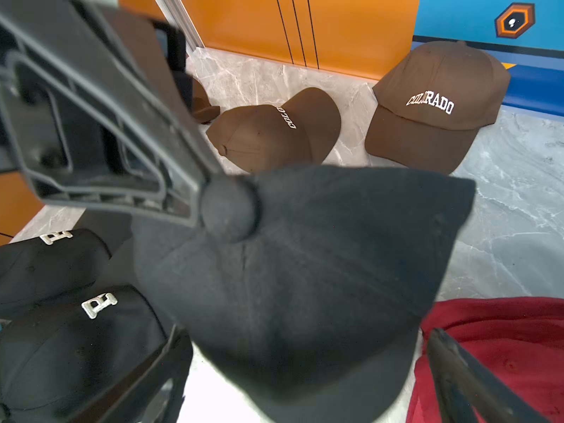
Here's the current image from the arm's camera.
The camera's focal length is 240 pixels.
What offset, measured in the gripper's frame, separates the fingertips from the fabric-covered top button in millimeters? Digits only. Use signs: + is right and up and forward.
-20, 61, -11
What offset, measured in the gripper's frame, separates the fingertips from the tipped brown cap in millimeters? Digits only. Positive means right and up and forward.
-55, 20, 314
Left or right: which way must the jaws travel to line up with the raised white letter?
left
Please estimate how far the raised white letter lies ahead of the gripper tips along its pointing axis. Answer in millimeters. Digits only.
154
